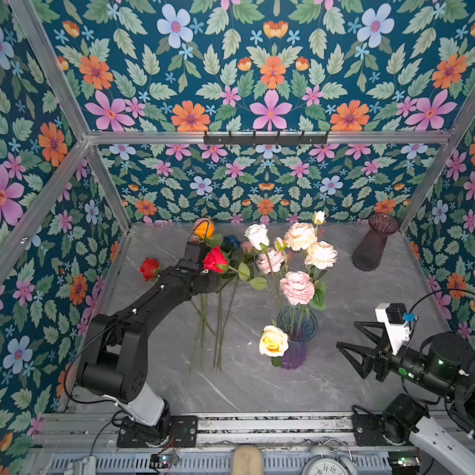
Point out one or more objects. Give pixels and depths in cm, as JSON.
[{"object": "dark purple glass vase", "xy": [367, 256], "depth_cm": 107.8}, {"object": "aluminium mounting rail", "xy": [316, 429], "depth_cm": 76.7}]
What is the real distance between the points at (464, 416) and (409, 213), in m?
0.898
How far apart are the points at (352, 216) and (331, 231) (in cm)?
11.3
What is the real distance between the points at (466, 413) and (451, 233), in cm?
69.7
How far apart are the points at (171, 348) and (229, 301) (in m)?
0.236
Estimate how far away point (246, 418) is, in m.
0.783
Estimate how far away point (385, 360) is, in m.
0.532
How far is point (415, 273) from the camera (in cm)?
109.4
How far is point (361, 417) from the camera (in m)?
0.768
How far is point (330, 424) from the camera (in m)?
0.766
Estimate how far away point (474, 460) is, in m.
0.567
